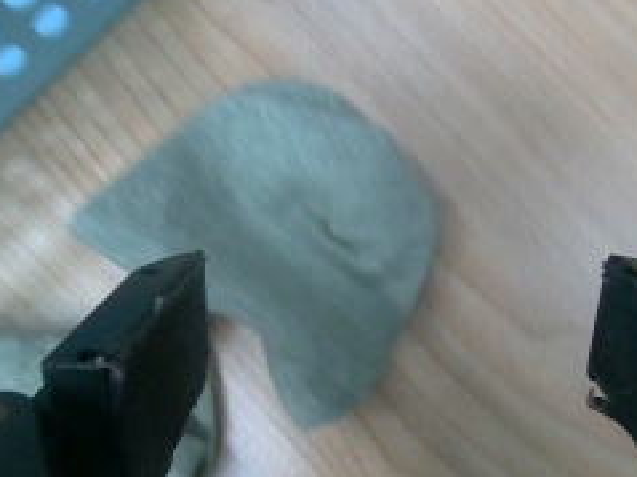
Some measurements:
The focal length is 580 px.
1. Is pixel (6, 315) less than 10 centimetres from the camera?
nope
2. Checking: how far is pixel (89, 86) from my camera right now?
17.5 centimetres
3. Quick sanity check: pixel (121, 137) more than 7.3 centimetres out from the camera?
yep
4. Pixel (513, 35) is how far from the camera?
17.5 centimetres
5. What distance separates pixel (505, 307) from the camera?
16.7 centimetres
6. Range to pixel (550, 289)?
16.7 centimetres
7. I want to know how far pixel (193, 198) is from the camera.
17.1 centimetres
8. Checking: how far is pixel (513, 35) from pixel (89, 86)?
12.7 centimetres
